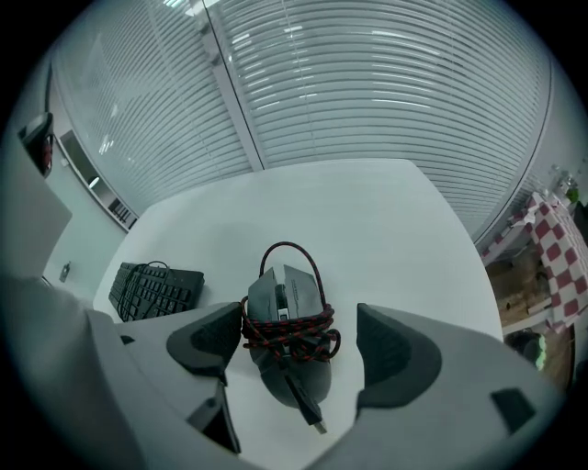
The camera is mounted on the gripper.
**Question:** i need the depth for the grey mouse at [287, 341]
Answer in centimetres.
**Answer:** Depth: 7.8 cm.

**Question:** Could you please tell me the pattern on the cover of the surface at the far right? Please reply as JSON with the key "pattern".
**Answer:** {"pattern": "checkered"}

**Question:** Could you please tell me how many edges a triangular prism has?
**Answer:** Nine edges

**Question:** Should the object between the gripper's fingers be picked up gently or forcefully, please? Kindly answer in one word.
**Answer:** Gently

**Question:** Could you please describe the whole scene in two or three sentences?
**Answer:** A grey computer mouse wrapped in its red-and-black braided cable sits on a white table between two gripper fingers. A black keyboard lies to the left, and closed blinds cover the windows behind the table. To the right is another surface with a checkered cover.

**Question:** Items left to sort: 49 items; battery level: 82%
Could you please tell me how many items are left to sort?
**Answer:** There are 49 items left to sort.

